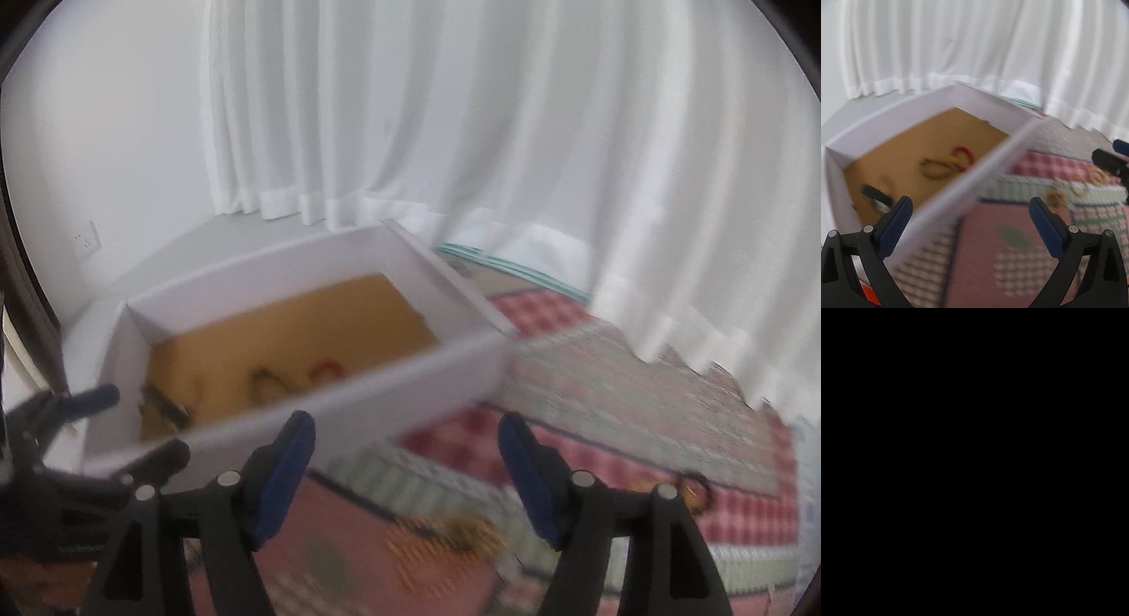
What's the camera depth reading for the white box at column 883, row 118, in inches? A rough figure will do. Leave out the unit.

13

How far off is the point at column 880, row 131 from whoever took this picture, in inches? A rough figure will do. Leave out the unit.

13

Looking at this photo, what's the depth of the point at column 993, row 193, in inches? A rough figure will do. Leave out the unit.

12

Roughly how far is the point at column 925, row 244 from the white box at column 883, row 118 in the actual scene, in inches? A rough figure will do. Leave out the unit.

13

